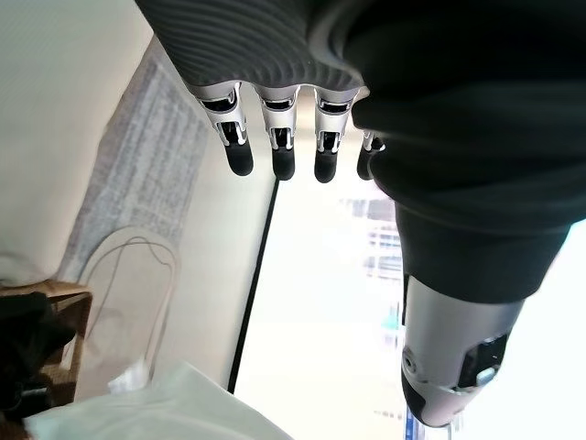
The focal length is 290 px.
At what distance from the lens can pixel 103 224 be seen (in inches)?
32.83

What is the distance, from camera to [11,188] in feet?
1.078

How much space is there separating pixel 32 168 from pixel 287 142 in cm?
35.5

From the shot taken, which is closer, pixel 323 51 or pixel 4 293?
pixel 323 51

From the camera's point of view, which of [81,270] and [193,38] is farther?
[81,270]

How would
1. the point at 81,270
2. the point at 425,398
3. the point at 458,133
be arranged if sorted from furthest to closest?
the point at 81,270, the point at 425,398, the point at 458,133

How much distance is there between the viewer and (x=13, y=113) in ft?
0.922

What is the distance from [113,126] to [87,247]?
35.9cm

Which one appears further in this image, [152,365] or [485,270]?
[152,365]

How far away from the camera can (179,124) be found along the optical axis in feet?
3.627

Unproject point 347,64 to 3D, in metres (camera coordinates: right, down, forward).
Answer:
(0.011, -0.039, 0.064)

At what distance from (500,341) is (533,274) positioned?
0.032 m

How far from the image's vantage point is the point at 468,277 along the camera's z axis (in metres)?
0.075

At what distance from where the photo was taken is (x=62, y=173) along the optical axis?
1.211 ft

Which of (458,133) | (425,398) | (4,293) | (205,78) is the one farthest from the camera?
(4,293)

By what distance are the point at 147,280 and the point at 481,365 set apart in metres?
1.133

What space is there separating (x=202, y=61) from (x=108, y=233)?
0.952m

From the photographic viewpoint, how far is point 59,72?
0.985 ft

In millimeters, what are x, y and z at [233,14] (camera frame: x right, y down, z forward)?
(-14, -49, 62)

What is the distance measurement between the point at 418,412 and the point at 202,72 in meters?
0.164

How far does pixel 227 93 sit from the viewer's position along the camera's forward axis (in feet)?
0.320

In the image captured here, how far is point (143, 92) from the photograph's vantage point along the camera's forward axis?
0.920 metres

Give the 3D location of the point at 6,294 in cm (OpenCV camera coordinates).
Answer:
(-47.1, 9.3, 45.5)
